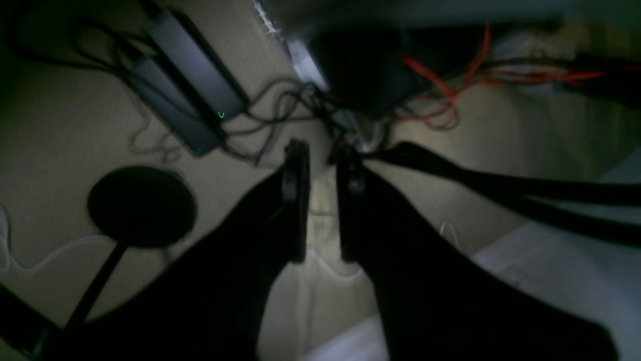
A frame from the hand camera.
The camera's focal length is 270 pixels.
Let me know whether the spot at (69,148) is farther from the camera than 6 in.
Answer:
Yes
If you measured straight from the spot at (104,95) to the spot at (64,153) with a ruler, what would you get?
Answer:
4.1 in
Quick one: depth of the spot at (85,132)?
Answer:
14.3 in
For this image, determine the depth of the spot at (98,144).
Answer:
14.6 in
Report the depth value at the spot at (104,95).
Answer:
13.8 in
